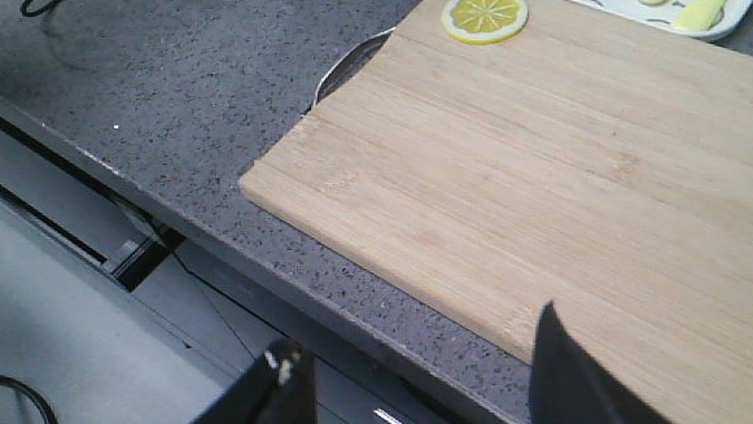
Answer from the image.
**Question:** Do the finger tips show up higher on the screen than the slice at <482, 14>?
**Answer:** No.

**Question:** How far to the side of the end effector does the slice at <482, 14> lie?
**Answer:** Right by 4.7cm.

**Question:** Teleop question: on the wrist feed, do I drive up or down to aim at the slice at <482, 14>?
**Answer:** Up.

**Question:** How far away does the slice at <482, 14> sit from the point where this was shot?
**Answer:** 43.7cm.

